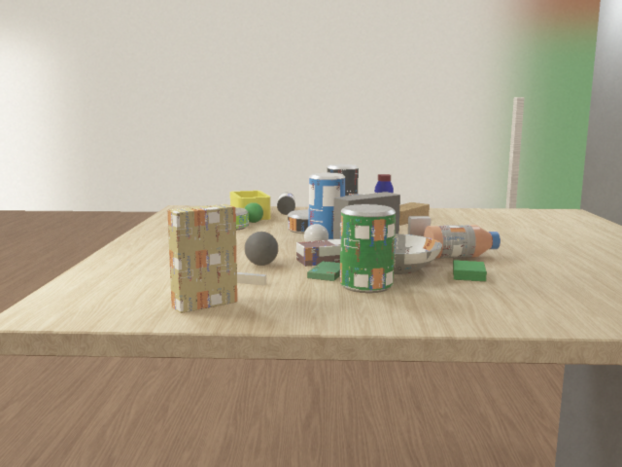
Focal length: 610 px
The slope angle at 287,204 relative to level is 89°.
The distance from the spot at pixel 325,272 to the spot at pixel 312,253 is 81 mm.
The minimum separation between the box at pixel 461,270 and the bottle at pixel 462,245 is 49 mm.
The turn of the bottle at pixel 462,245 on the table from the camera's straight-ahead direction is 82°.
